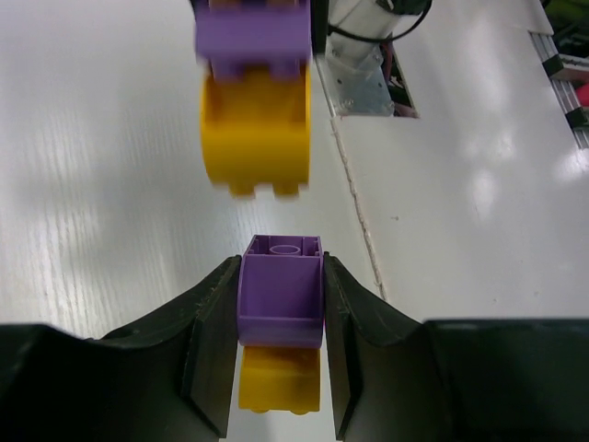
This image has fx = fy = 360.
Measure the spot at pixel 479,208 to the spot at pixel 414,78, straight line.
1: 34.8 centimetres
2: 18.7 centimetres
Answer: 2
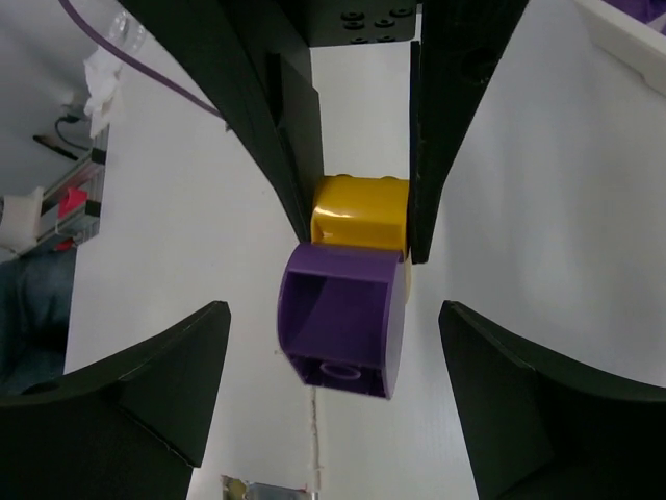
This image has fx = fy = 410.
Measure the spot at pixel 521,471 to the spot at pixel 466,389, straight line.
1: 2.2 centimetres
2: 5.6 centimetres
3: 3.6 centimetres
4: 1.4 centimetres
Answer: 3
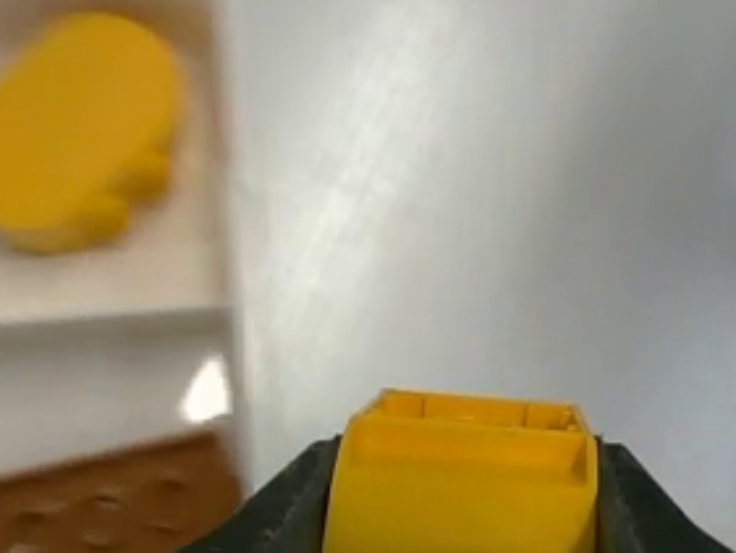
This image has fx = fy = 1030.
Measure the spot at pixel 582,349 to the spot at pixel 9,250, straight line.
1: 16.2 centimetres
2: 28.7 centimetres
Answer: 1
